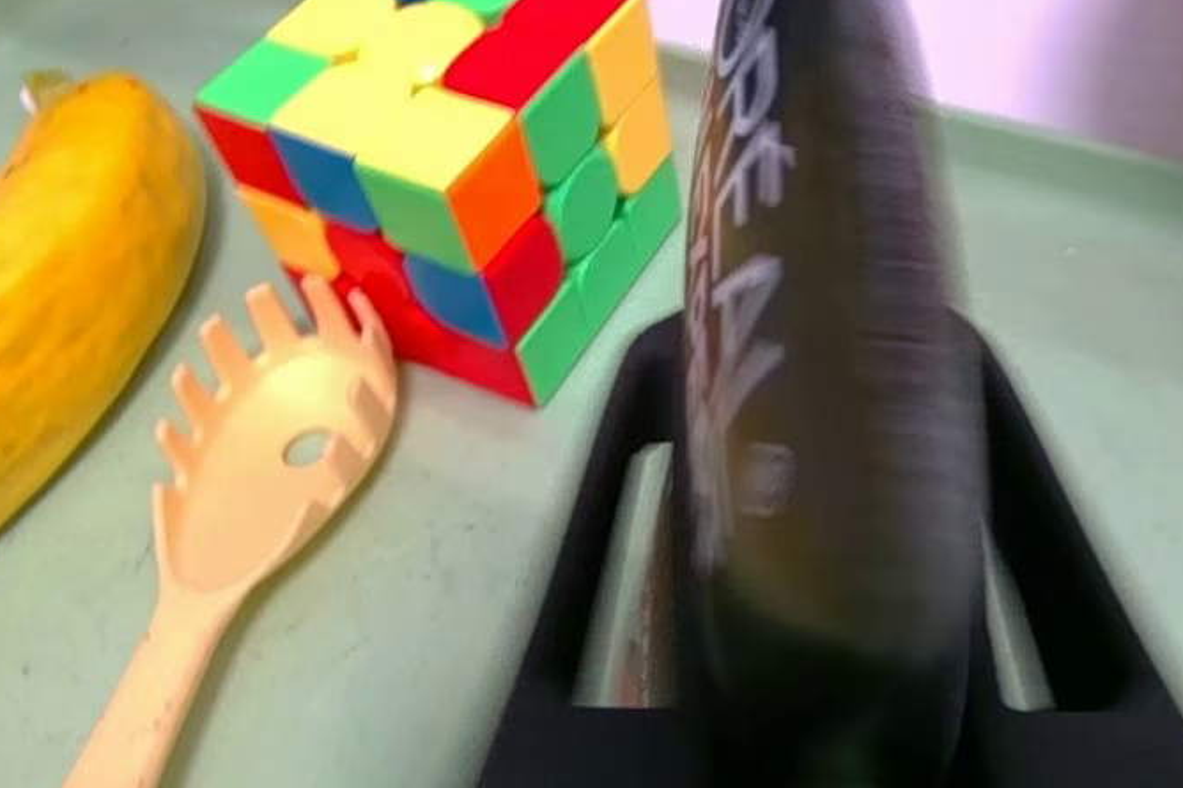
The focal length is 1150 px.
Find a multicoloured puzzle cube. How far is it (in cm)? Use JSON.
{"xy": [438, 119], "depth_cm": 17.5}
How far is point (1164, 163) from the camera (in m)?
0.216
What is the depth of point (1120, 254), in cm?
21.7
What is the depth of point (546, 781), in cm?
7.0
